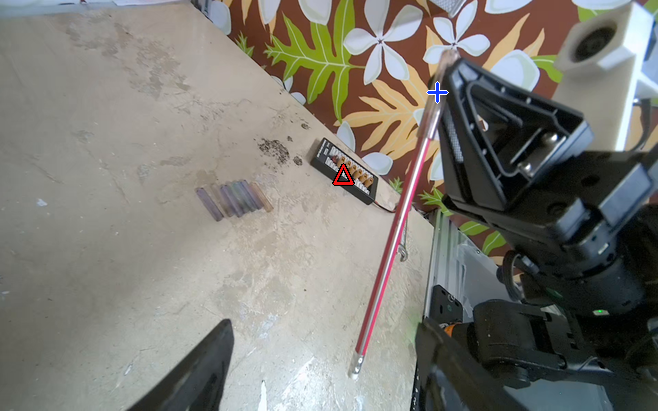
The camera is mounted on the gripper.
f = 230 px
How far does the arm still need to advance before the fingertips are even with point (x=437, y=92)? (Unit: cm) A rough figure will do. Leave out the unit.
8
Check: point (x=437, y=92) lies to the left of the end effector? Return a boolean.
false
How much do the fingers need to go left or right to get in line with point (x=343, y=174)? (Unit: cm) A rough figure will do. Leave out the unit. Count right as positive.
3
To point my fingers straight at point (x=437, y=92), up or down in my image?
up
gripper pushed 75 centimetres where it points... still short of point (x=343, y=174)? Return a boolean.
false
